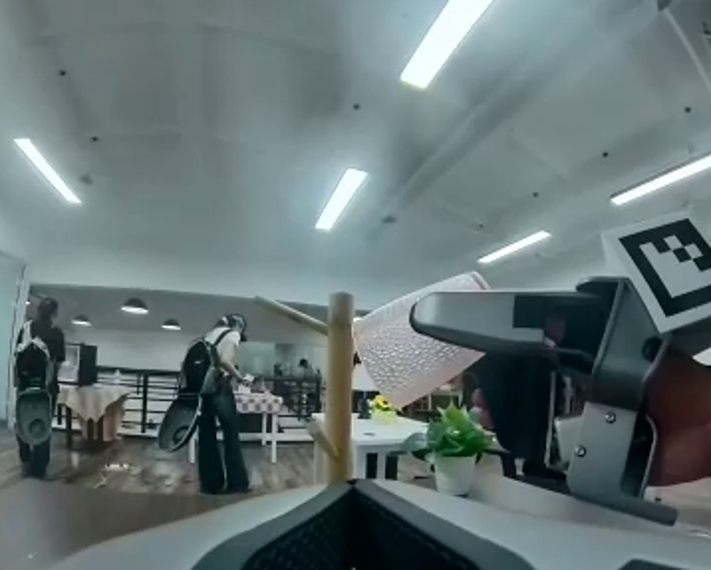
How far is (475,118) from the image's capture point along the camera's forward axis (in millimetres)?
2712

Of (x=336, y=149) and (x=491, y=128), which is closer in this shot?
(x=491, y=128)

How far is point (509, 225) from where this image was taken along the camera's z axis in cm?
444.3

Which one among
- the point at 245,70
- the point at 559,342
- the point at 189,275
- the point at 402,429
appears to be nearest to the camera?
the point at 559,342

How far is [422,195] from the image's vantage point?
12.778ft

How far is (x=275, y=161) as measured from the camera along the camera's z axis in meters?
3.641

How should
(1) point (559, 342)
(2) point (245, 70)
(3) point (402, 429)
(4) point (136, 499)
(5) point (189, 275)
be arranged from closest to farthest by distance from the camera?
(1) point (559, 342) → (4) point (136, 499) → (3) point (402, 429) → (2) point (245, 70) → (5) point (189, 275)

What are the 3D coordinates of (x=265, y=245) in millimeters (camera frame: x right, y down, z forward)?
(-1389, -639, 4567)

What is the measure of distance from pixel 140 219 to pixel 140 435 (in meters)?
3.141

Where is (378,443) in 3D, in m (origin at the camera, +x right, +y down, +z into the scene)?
(0.107, 0.698, 1.199)

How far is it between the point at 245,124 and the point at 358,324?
3.585m

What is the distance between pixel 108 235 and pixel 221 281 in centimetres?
187.6

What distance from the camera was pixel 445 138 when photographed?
317.9 centimetres

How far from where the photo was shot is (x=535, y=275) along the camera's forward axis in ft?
16.604

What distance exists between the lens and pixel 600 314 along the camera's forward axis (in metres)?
0.130

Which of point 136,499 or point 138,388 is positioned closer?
point 136,499

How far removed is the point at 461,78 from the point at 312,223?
9.889 ft

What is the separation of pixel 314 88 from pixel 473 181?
2.195 meters

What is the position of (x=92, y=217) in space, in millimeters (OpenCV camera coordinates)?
(-3852, -1159, 3596)

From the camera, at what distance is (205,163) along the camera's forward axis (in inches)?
139.66

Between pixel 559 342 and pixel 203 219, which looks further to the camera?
pixel 203 219

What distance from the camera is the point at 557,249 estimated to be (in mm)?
4668

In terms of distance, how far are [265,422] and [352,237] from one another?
330.4 cm
